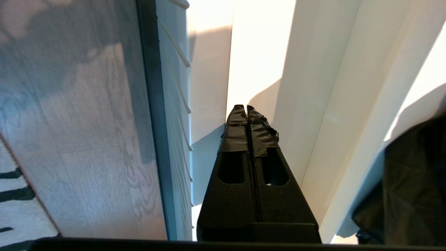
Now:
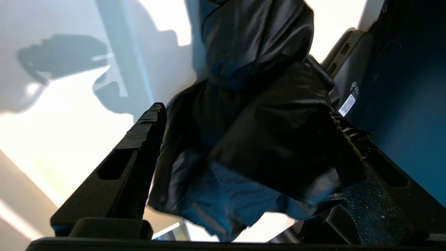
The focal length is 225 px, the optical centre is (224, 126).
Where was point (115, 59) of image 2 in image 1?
[284, 72]
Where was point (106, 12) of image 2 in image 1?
[301, 23]
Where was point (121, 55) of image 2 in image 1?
[291, 70]
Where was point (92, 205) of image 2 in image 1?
on the gripper
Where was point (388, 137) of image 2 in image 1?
out of view
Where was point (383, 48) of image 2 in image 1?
out of view
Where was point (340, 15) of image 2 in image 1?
out of view
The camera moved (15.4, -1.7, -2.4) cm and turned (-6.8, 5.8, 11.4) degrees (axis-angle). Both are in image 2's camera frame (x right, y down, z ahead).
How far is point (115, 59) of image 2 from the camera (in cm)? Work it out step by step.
Match in image 1: (284, 72)
Lens distortion: small
Corrected for the turn = (284, 72) rotated by (6.8, -5.8, -11.4) degrees = (247, 35)
Parallax in x = 247 − 115 = 132 px
Pixels from centre = 247 − 224 = 23 px
Depth = (focal length × move right − pixels from centre × move ahead) / parallax = (225 × 15.4 − 23 × (-2.4)) / 132 = (3465 − (-55.2)) / 132 = 3520.2 / 132 = 26.7 cm
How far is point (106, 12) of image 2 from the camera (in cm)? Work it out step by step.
Match in image 1: (301, 23)
Lens distortion: small
Corrected for the turn = (301, 23) rotated by (6.8, -5.8, -11.4) degrees = (256, -20)
Parallax in x = 256 − 106 = 150 px
Pixels from centre = 256 − 224 = 32 px
Depth = (focal length × move right − pixels from centre × move ahead) / parallax = (225 × 15.4 − 32 × (-2.4)) / 150 = (3465 − (-76.8)) / 150 = 3541.8 / 150 = 23.6 cm
